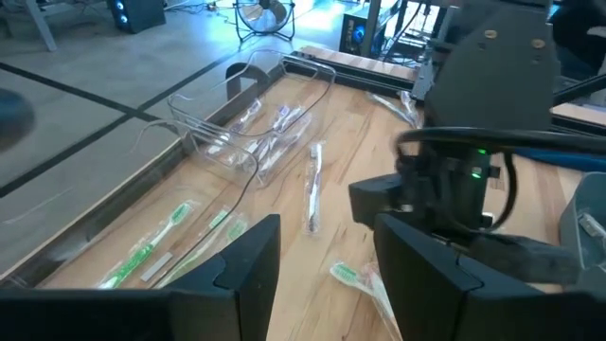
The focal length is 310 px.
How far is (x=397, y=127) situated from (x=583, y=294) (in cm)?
59.8

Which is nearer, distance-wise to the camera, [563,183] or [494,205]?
[494,205]

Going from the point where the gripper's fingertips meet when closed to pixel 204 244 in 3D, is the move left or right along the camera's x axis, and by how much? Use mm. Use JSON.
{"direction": "left", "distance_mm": 134}

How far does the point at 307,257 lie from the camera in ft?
1.236

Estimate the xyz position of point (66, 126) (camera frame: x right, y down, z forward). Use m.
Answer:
(-1.590, -0.313, 2.022)

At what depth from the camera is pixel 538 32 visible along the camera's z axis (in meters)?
0.165

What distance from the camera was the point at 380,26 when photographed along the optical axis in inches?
90.05

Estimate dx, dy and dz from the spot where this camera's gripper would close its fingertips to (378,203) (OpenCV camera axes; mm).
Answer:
(42, 2, 108)

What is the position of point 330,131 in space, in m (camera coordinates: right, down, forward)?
(0.050, -0.080, 0.585)

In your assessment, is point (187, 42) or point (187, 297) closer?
point (187, 297)

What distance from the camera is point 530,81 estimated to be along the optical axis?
0.164 m

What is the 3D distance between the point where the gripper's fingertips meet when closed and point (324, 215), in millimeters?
322

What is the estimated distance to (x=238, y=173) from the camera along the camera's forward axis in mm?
478

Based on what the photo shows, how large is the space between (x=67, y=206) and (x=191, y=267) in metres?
0.192

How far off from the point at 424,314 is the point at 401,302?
0.47 inches

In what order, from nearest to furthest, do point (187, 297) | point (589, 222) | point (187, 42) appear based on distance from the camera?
1. point (187, 297)
2. point (589, 222)
3. point (187, 42)

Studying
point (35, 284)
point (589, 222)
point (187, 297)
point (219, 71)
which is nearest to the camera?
point (187, 297)

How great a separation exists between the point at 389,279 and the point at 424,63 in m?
0.734

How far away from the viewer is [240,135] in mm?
540

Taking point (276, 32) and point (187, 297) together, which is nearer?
point (187, 297)

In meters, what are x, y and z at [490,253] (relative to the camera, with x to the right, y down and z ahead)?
(0.111, 0.048, 0.181)

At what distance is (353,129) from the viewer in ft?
1.943

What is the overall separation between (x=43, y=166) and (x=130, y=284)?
1.918 metres

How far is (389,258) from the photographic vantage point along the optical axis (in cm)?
9.1

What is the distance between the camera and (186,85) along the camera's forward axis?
2.527 metres

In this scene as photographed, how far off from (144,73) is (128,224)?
2.708m

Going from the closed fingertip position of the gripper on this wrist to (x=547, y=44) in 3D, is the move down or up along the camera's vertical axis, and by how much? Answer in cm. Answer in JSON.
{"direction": "up", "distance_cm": 8.8}
